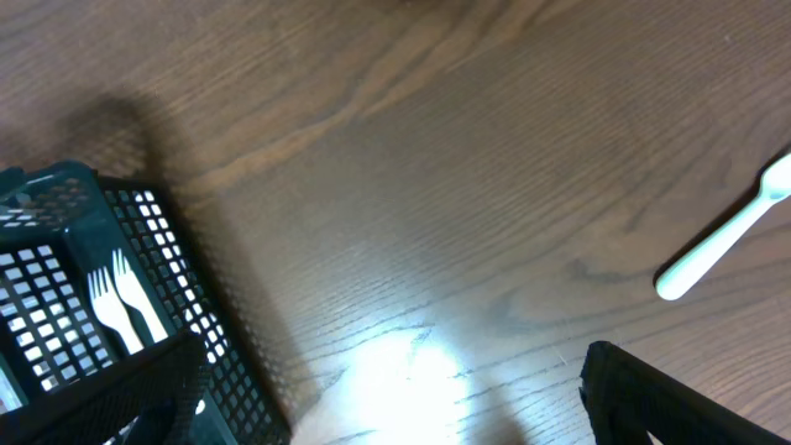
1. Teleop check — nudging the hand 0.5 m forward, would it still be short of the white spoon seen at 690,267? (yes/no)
No
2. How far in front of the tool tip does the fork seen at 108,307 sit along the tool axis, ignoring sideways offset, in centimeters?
~20.8 cm
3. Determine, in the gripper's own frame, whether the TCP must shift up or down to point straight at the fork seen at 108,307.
Down
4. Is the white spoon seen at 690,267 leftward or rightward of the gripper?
Right
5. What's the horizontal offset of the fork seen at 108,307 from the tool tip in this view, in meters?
Left: 0.246 m
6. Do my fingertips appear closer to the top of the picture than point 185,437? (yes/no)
Yes
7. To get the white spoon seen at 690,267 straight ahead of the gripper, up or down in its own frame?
Down
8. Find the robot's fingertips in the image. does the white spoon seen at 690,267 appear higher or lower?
Higher
